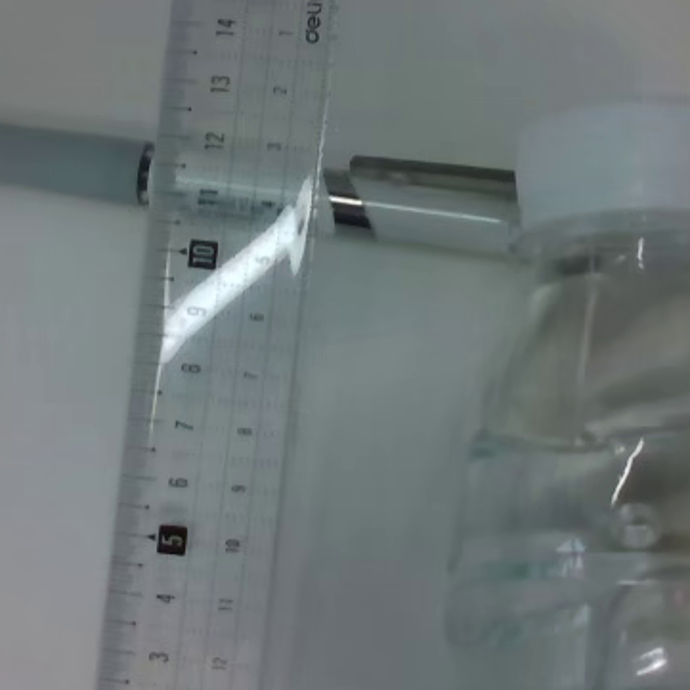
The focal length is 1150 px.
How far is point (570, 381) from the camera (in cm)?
18.5
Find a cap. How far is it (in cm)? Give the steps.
Pixel: (631, 157)
Edges: (618, 103), (625, 210)
Size in pixels = √((625 - 618)² + (210 - 103)²) = 107 px
Actual size ≈ 1.7 cm
Distance = focal length · actual size / size in pixels = 1150 · 1.7 / 107 = 18.3 cm
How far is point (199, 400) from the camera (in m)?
0.20
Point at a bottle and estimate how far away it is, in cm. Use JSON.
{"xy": [652, 564], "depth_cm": 16.8}
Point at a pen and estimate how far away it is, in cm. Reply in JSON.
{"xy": [461, 207], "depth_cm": 19.9}
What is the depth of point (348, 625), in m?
0.20
